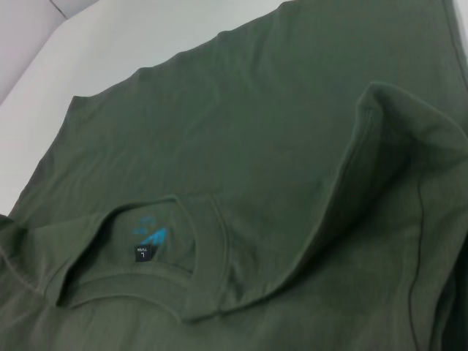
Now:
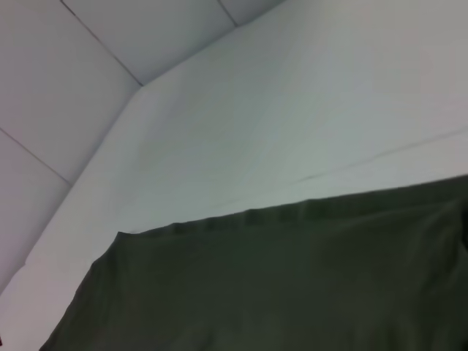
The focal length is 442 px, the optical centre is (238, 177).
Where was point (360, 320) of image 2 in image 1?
[347, 305]
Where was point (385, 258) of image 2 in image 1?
[377, 223]
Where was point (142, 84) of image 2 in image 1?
[66, 17]
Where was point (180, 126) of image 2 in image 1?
[111, 66]
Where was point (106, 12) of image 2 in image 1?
out of view
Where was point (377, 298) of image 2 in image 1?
[369, 276]
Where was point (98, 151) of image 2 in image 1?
[11, 94]
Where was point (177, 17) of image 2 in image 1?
out of view
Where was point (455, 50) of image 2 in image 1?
out of view
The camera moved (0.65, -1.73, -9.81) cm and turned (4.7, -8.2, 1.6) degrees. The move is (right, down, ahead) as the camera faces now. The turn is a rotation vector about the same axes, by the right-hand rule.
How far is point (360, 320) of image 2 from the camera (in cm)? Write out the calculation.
Same point in image 1: (347, 305)
Lens distortion: small
Corrected for the turn = (347, 305) rotated by (-4.7, 8.2, -1.6) degrees = (426, 349)
Parallax in x = 426 - 360 = 66 px
Pixels from centre = 426 - 238 = 188 px
Depth = (focal length * move right - pixels from centre * move ahead) / parallax = (442 * 0.65 - 188 * (-9.81)) / 66 = (287.3 - (-1844.28)) / 66 = 2131.58 / 66 = 32.3 cm
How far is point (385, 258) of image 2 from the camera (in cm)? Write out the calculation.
Same point in image 1: (377, 223)
Lens distortion: small
Corrected for the turn = (377, 223) rotated by (-4.7, 8.2, -1.6) degrees = (454, 259)
Parallax in x = 454 - 385 = 69 px
Pixels from centre = 454 - 238 = 216 px
Depth = (focal length * move right - pixels from centre * move ahead) / parallax = (442 * 0.65 - 216 * (-9.81)) / 69 = (287.3 - (-2118.96)) / 69 = 2406.26 / 69 = 34.9 cm
